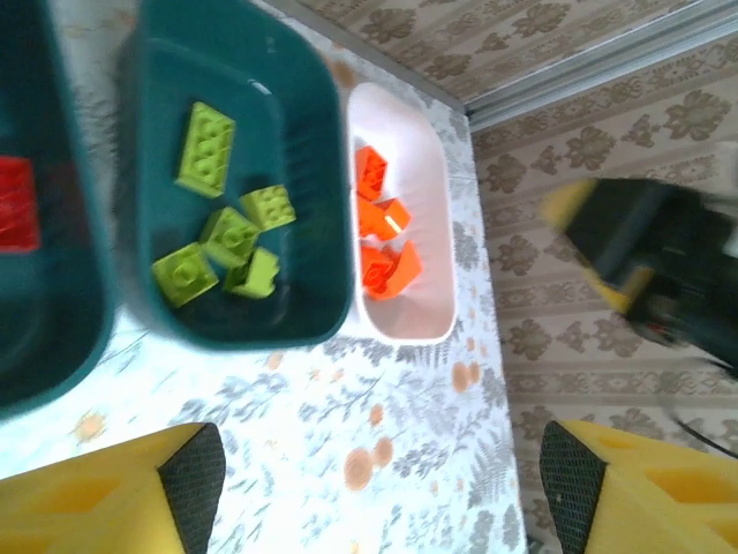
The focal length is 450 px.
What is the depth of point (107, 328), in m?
0.216
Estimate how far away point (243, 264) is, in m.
0.329
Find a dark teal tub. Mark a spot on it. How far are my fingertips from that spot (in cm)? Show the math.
Where the fingertips would meet: pixel (381, 442), depth ≈ 9.4 cm
Dark teal tub: pixel (58, 306), depth ≈ 24.4 cm
Ahead = object depth − fingertip depth = 24.4 − 9.4 = 15.0 cm
Right of the fingertips ≈ -17.5 cm
Down from the fingertips ≈ -1.9 cm
Straight-line distance = √(ahead² + right² + down²) = √(15.0² + (-17.5)² + (-1.9)²) = 23.1 cm
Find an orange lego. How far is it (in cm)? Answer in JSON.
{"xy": [370, 164], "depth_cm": 46.9}
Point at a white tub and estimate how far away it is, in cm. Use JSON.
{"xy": [416, 317], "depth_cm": 49.2}
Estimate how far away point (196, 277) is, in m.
0.302
